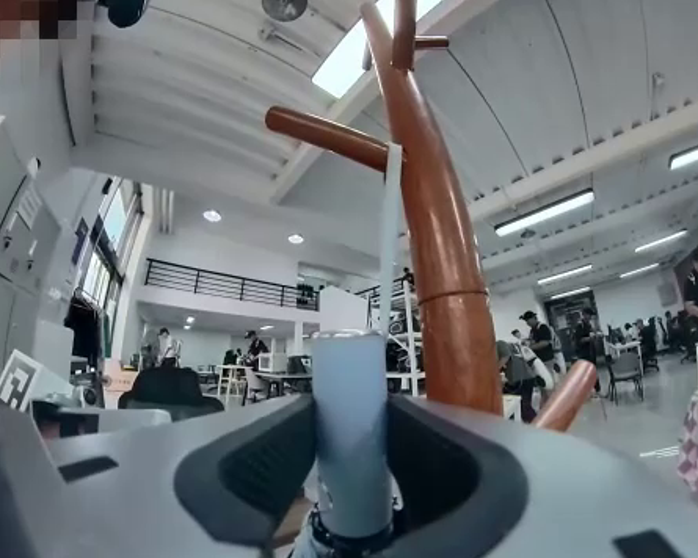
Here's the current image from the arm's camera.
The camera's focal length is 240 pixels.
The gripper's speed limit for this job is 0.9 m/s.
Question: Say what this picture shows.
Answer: A gripper with dark fingers is around a pale cylinder, in front of a glossy brown branching post in a large, bright indoor workspace.

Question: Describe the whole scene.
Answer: The view is a wide, curved one of a high-ceilinged room with white walls, long ceiling lights and a raised level with a dark railing. People, tables and chairs are spread around the floor in the background. Up close, dark gripper fingers sit on either side of a pale cylinder, with a shiny brown branching post rising behind it.

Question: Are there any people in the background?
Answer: Yes, several people.

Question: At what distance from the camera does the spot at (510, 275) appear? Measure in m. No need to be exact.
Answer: about 4.3 m

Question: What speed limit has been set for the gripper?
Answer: The gripper's speed limit is 0.9 m/s.

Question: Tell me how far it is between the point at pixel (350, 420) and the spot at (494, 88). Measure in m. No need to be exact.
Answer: about 2.2 m

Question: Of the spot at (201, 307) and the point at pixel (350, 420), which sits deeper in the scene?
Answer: the spot at (201, 307)

